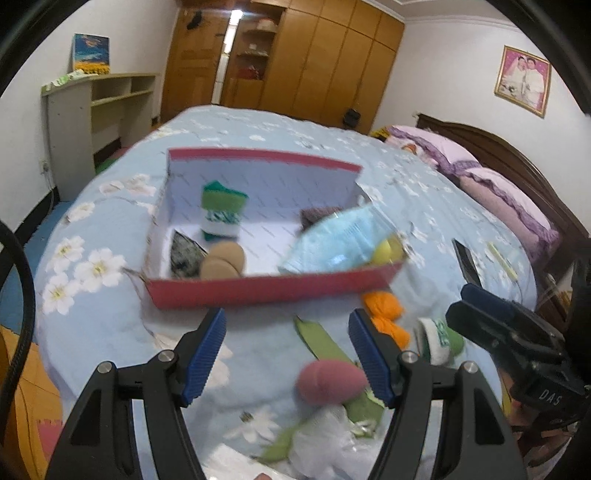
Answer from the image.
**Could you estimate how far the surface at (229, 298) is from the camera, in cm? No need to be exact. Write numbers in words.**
Nineteen centimetres.

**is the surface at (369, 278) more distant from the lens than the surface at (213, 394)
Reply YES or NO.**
YES.

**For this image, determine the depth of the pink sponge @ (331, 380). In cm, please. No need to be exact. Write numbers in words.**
Fourteen centimetres.

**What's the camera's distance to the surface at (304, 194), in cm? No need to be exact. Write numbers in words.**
Thirty-four centimetres.

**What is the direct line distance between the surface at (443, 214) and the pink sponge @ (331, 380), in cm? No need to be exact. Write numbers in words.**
Seventy-three centimetres.

